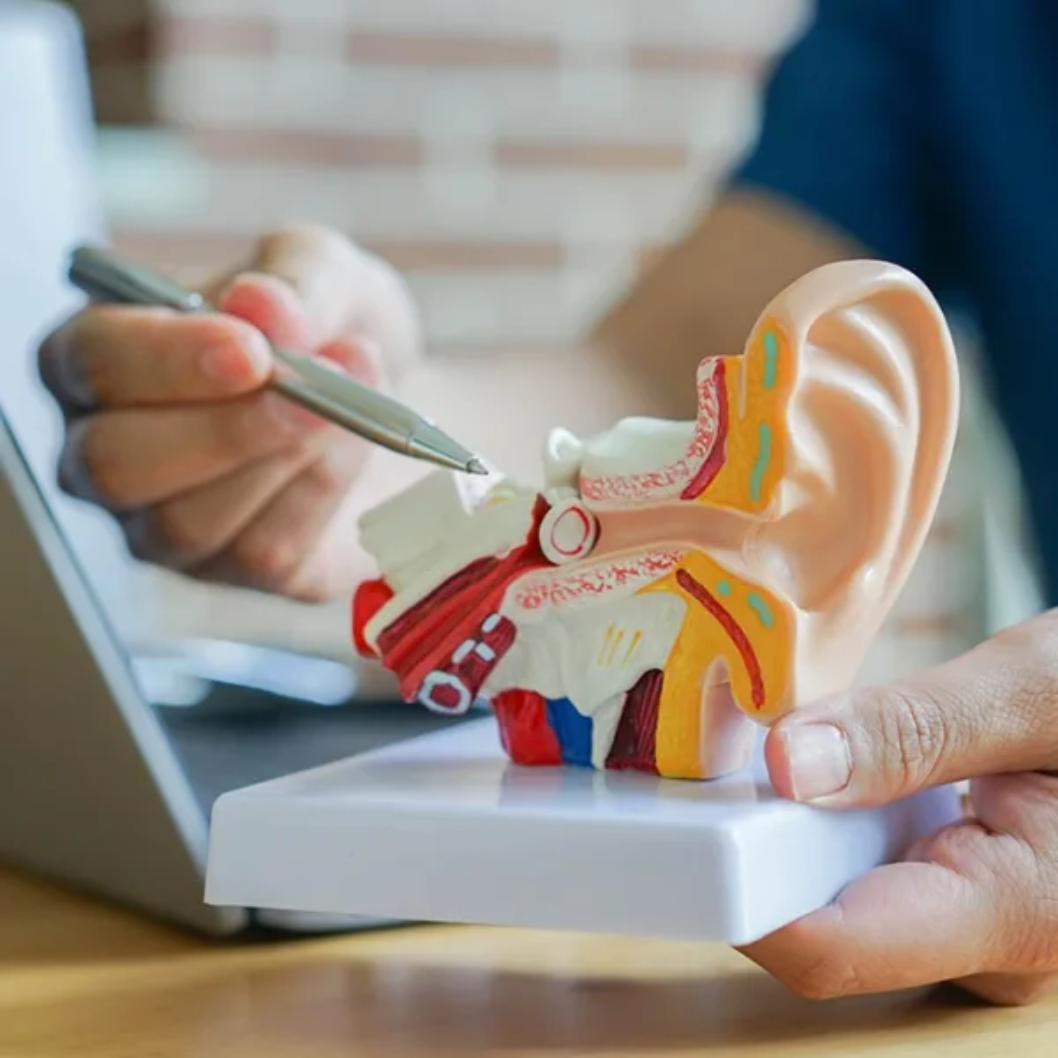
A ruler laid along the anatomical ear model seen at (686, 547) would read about 11 cm.
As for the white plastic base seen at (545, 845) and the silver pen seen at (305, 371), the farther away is the silver pen.
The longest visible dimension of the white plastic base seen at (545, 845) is 12 cm.
